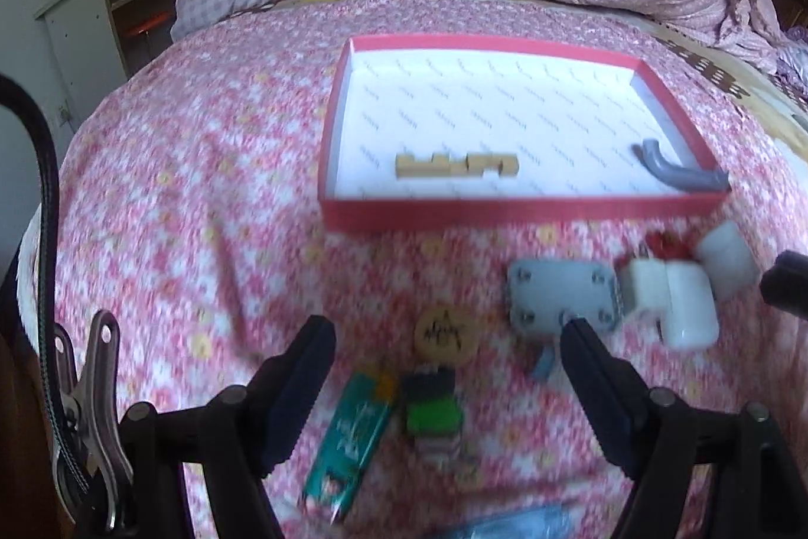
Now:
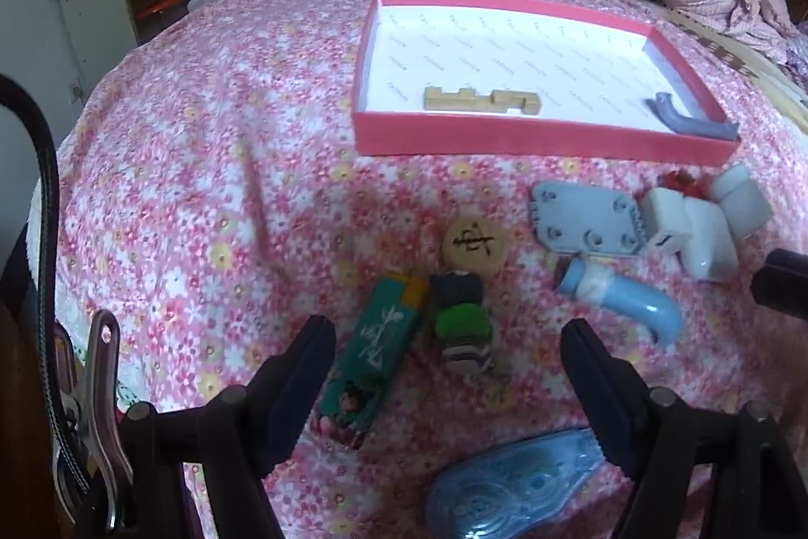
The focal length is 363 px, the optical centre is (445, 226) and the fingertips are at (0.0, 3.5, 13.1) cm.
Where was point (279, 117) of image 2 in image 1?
[251, 185]
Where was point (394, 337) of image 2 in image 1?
[368, 430]
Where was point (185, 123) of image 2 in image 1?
[158, 192]
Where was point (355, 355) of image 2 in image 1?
[334, 446]
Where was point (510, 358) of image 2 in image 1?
[481, 442]
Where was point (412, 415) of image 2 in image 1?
[389, 494]
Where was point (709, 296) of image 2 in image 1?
[689, 362]
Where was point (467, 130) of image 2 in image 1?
[438, 210]
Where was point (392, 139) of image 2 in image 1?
[361, 219]
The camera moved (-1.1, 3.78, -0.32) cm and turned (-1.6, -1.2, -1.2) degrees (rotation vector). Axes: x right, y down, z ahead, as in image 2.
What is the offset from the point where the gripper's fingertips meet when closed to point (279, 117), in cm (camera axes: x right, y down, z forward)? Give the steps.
In image 1: (251, 185)
Lens distortion: too large to triangulate
Estimated depth: about 22.0 cm
Right of the camera: about -11.2 cm
Down from the camera: about -7.4 cm
Offset = (right, down, depth) - fingertips = (-11.2, -7.4, 22.0) - (0.0, 3.5, 13.1) = (-11.2, -10.9, 8.9) cm
Would closing now pinch that exact spot? no
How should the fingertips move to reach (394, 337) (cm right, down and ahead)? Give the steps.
In image 1: (368, 430)
Lens distortion: too large to triangulate
Estimated depth: about 14.3 cm
Right of the camera: about -2.1 cm
Down from the camera: about 4.5 cm
Offset = (right, down, depth) - fingertips = (-2.1, 4.5, 14.3) - (0.0, 3.5, 13.1) = (-2.1, 1.0, 1.2) cm
Would closing now pinch that exact spot? maybe
